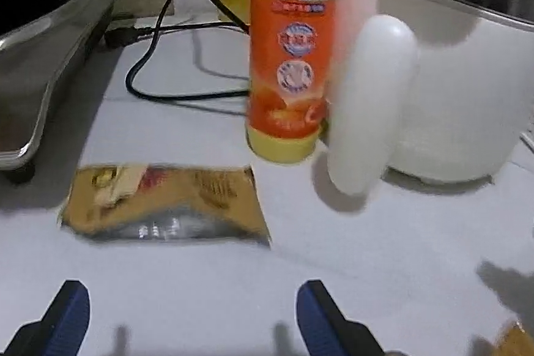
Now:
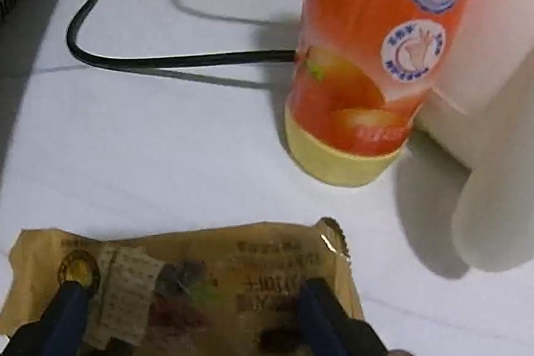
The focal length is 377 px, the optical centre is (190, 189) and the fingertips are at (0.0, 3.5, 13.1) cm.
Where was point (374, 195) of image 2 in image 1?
[300, 168]
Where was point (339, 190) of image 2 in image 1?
[279, 166]
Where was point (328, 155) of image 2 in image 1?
[269, 141]
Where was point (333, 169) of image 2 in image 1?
[275, 152]
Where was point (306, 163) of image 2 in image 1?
[259, 151]
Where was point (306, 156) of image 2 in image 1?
[259, 146]
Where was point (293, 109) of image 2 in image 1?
[248, 117]
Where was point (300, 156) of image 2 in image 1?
[255, 147]
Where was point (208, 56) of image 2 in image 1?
[210, 94]
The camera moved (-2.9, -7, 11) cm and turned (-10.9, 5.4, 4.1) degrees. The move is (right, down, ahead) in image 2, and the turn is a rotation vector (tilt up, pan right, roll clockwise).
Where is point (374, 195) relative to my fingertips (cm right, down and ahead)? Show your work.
Same point in image 1: (300, 168)
Lens distortion: too large to triangulate
Depth by eye ≈ 14.7 cm
Right of the camera ≈ 7.8 cm
Down from the camera ≈ 0.3 cm
From the fingertips = (right, down, depth) - fingertips = (7.8, 0.3, 14.7) - (0.0, 3.5, 13.1) = (7.8, -3.2, 1.6) cm
Between the fingers? no
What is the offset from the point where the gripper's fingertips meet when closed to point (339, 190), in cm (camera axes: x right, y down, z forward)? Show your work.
Same point in image 1: (279, 166)
Lens distortion: small
Without the rotation = (279, 166) rotated by (10.9, -5.4, -4.1) degrees = (240, 88)
Shift in y = 88 - 190 = -102 px
Pixels from centre = 88 - 189 = -101 px
Depth = (focal length * move down - pixels from centre * move ahead) / shift = (377 * (-7) - (-101) * 11) / (-102) = (-2639 - (-1111)) / (-102) = -1528 / (-102) = 15.0 cm
Right of the camera ≈ 6.3 cm
Down from the camera ≈ 0.1 cm
From the fingertips = (right, down, depth) - fingertips = (6.3, 0.1, 15.0) - (0.0, 3.5, 13.1) = (6.3, -3.4, 1.9) cm
Between the fingers? no
